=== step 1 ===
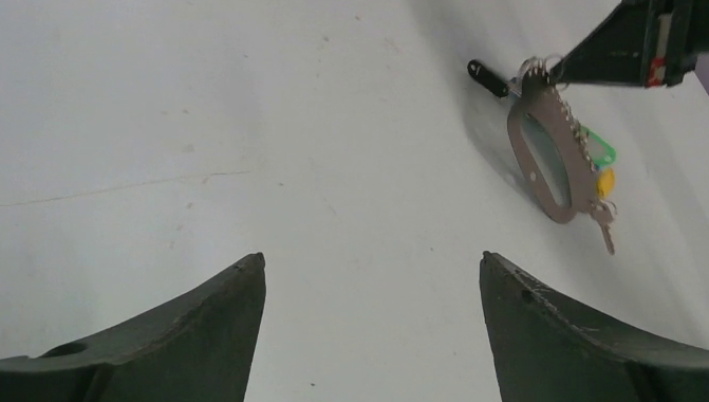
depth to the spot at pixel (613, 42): 34.1 cm
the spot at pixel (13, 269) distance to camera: 22.7 cm
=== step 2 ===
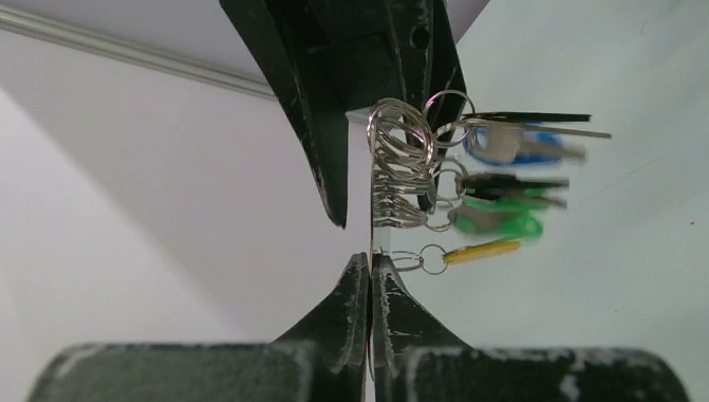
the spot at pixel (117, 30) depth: 88.8 cm
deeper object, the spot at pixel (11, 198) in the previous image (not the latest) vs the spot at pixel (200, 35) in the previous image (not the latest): The spot at pixel (200, 35) in the previous image (not the latest)
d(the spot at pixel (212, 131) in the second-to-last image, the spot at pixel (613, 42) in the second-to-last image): 30.5 cm
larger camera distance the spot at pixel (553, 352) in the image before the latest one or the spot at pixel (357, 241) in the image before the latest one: The spot at pixel (357, 241) in the image before the latest one
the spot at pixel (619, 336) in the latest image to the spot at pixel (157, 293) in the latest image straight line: 66.5 cm
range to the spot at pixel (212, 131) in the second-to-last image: 30.1 cm
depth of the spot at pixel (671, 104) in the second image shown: 41.8 cm
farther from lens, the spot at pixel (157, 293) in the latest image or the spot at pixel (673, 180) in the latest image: The spot at pixel (157, 293) in the latest image
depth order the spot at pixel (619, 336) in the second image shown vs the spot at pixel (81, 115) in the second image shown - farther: The spot at pixel (81, 115) in the second image shown
